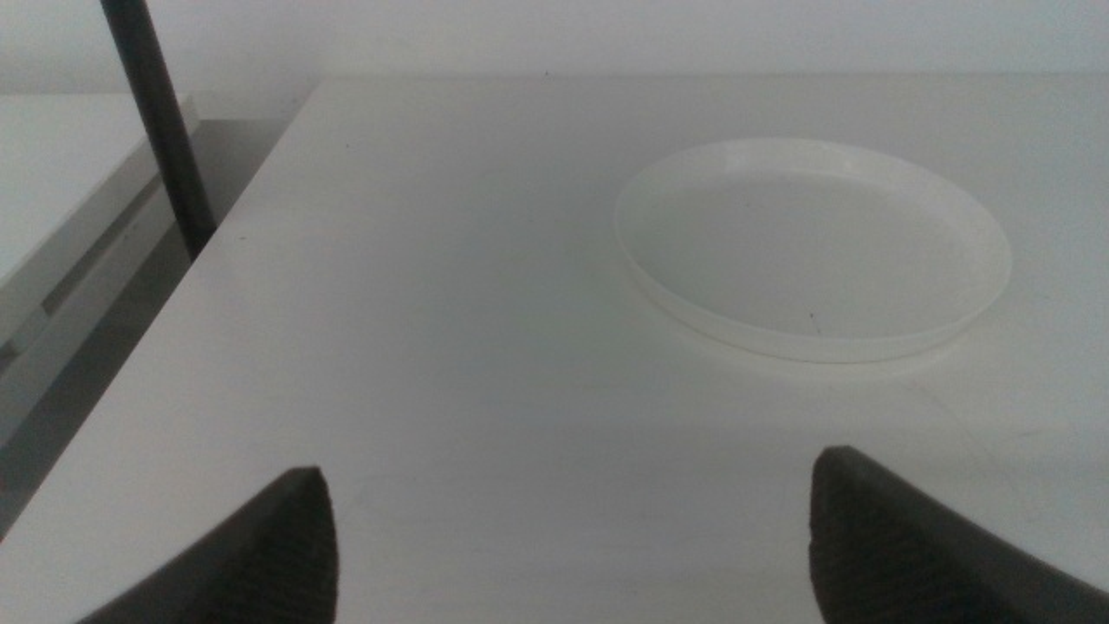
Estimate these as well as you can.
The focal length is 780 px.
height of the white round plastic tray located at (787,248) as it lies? around 1.7 centimetres
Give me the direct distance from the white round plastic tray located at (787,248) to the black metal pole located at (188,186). around 30.8 centimetres
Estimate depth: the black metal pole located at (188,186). around 40.6 centimetres
